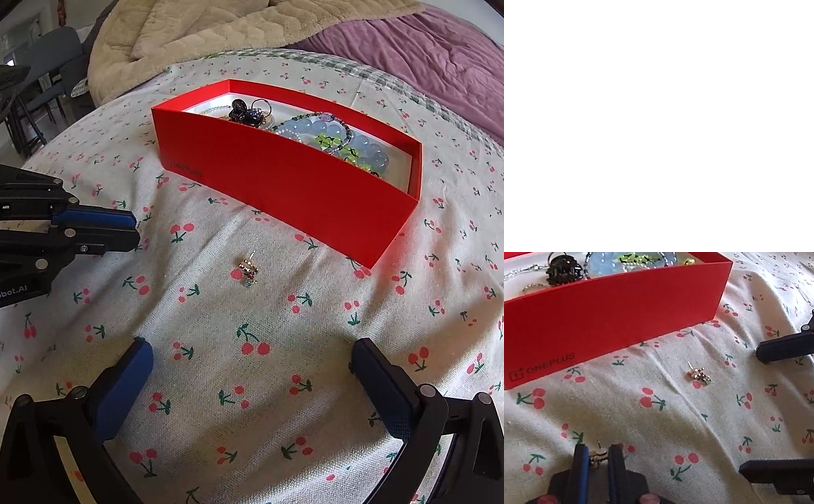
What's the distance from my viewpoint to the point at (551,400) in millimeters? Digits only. 127
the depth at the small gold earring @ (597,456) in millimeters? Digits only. 118
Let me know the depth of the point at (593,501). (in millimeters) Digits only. 103
